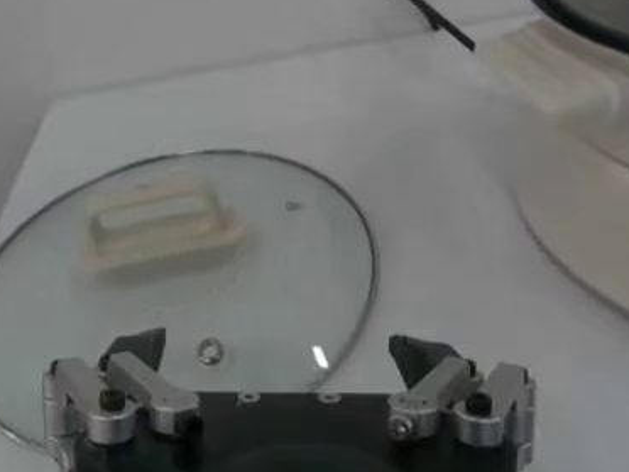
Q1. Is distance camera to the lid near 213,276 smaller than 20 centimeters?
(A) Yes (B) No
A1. (B)

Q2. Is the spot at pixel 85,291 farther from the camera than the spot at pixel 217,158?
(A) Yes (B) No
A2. (B)

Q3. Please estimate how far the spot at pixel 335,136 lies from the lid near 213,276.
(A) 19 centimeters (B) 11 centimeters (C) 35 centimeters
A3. (A)

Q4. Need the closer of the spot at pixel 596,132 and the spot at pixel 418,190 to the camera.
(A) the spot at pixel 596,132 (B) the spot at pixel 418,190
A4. (A)

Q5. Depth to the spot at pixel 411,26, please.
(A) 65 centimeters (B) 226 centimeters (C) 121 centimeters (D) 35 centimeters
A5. (A)

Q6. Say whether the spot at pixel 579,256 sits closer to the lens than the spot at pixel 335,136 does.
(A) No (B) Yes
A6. (B)

